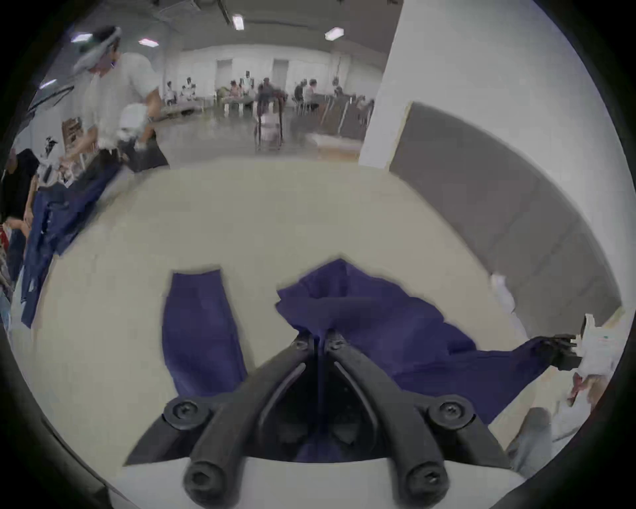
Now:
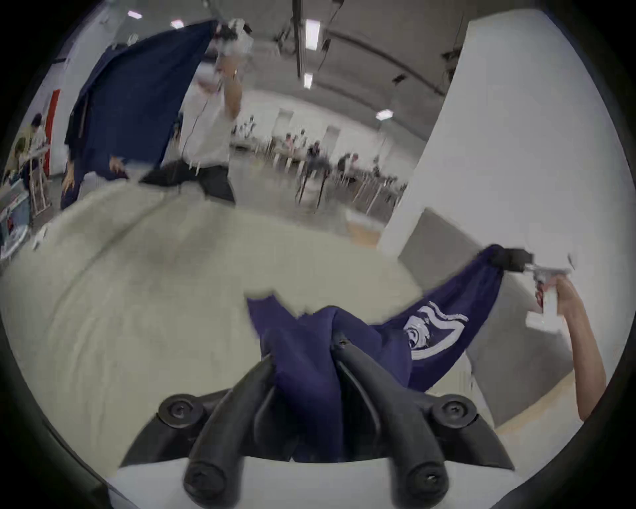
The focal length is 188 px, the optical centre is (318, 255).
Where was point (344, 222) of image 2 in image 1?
[315, 149]
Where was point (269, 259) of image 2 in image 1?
[198, 214]
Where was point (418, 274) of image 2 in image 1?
[419, 182]
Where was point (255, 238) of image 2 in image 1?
[181, 193]
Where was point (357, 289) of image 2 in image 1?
[339, 217]
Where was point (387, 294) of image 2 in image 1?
[385, 215]
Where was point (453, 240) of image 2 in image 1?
[456, 131]
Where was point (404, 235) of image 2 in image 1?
[388, 141]
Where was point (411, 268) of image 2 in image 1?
[407, 177]
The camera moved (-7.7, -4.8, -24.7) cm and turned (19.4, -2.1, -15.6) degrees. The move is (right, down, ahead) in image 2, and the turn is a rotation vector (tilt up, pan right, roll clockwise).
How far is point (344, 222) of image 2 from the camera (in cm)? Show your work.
In image 1: (315, 149)
Lens distortion: too large to triangulate
Depth ≈ 300.4 cm
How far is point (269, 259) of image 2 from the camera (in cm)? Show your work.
In image 1: (198, 214)
Lens distortion: too large to triangulate
Depth ≈ 66.7 cm
